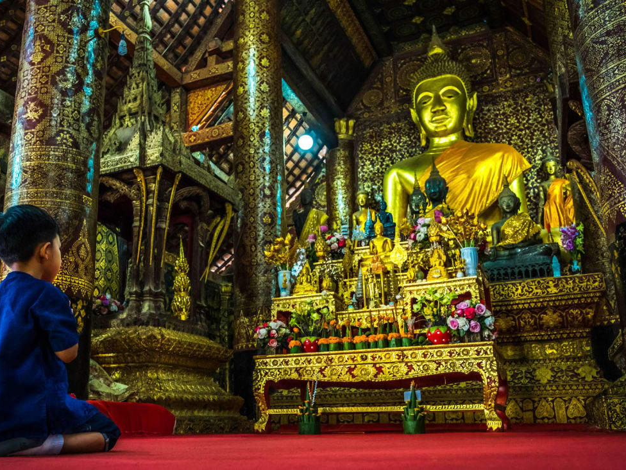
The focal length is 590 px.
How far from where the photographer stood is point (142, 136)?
544 cm

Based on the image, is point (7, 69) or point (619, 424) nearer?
point (619, 424)

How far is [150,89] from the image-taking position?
5.77 metres

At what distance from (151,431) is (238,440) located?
4.00 feet

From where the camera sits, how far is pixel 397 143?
12.2m

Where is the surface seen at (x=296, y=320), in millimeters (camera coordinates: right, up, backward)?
(-136, -701, -4881)

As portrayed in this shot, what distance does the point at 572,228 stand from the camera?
594 cm

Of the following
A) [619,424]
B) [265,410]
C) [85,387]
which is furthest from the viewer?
[265,410]

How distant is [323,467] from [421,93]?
407 inches

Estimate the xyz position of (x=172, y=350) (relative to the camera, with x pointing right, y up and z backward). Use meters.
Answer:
(-1.18, -0.97, -4.95)

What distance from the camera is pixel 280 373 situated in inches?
175

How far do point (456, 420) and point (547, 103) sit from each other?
7924mm

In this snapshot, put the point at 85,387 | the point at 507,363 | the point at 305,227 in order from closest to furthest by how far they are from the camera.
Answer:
the point at 85,387
the point at 507,363
the point at 305,227

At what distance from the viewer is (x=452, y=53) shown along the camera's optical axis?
1224 cm

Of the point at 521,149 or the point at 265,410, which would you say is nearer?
the point at 265,410

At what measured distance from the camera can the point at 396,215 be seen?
951 cm

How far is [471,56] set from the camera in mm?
12065

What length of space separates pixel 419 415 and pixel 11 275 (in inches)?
102

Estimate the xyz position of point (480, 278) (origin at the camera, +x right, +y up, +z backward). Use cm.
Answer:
(128, -33, -457)

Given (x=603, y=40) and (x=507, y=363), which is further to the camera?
(x=507, y=363)

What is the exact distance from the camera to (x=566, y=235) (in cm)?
593

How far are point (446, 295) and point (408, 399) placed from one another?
959 millimetres

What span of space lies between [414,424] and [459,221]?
6.04 ft
